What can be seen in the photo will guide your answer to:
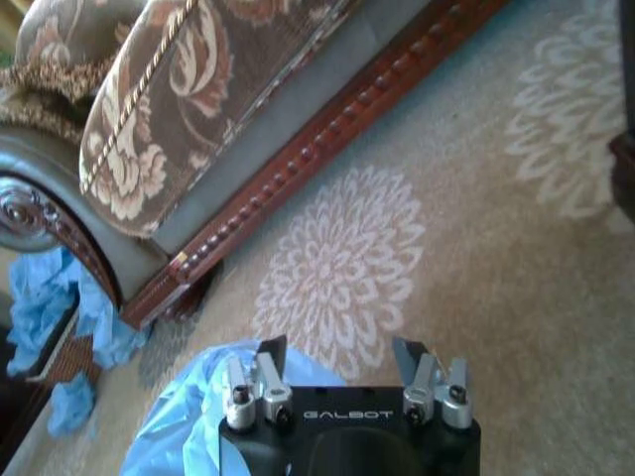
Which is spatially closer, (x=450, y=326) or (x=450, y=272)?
(x=450, y=326)

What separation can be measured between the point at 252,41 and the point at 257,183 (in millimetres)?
280

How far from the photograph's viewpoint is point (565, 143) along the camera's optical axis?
478mm

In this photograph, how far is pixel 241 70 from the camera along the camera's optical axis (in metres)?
0.55

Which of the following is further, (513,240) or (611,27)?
(611,27)

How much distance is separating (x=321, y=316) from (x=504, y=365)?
13.26 inches

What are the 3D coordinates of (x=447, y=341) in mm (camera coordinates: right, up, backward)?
(182, -105, -460)

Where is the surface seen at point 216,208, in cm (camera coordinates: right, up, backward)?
(-25.9, 6.6, -80.9)

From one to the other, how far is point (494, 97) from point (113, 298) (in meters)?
1.04

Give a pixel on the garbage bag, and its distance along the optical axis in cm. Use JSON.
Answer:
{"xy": [184, 417], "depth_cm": 32.1}

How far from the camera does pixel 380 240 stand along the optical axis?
63.9 centimetres

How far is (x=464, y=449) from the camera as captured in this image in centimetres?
11.9

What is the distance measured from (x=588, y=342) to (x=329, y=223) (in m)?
0.52

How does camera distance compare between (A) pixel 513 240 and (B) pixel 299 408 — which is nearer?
(B) pixel 299 408

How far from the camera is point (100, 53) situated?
701 mm

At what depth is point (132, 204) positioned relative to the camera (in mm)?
681

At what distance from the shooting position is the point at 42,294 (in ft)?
4.14

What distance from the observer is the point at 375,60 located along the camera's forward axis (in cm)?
63.4
